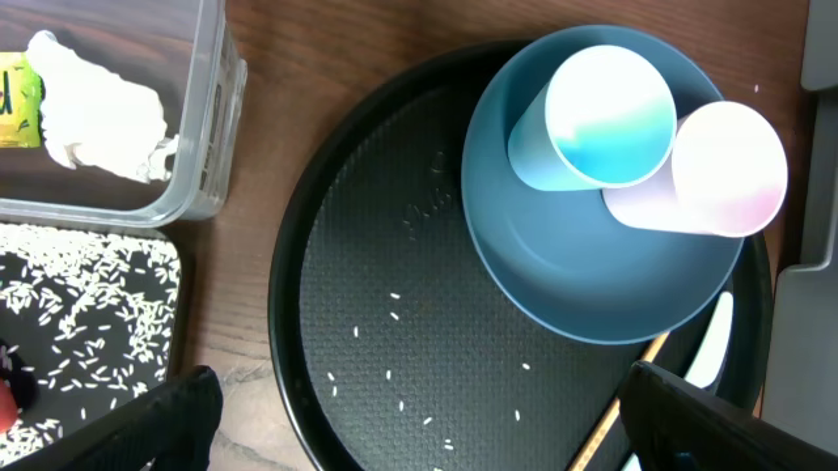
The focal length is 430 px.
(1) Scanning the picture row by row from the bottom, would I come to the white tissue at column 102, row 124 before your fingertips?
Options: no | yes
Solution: no
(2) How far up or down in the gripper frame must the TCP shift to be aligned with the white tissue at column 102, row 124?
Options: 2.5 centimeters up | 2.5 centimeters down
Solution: 2.5 centimeters up
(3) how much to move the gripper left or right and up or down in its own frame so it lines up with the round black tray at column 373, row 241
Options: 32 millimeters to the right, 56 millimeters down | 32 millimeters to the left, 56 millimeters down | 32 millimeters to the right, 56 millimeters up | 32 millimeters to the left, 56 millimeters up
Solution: 32 millimeters to the left, 56 millimeters down
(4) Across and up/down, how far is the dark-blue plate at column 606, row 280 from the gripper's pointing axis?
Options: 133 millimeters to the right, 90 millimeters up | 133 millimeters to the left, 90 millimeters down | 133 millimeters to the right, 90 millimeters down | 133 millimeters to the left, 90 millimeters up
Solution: 133 millimeters to the right, 90 millimeters down
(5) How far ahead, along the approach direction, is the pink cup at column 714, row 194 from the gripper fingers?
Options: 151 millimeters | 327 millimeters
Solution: 151 millimeters
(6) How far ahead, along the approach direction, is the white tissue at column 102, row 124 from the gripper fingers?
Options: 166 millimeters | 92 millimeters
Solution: 166 millimeters
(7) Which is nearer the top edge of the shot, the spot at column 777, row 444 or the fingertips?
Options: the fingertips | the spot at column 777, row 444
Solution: the fingertips
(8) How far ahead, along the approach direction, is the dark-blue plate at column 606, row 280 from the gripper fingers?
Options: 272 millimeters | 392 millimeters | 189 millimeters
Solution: 189 millimeters
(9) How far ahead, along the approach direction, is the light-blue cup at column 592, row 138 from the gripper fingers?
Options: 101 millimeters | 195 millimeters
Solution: 195 millimeters
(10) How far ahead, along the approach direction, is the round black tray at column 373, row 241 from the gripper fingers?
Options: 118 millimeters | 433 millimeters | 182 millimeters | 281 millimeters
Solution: 182 millimeters
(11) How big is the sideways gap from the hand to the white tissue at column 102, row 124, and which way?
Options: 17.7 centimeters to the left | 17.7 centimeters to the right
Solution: 17.7 centimeters to the left
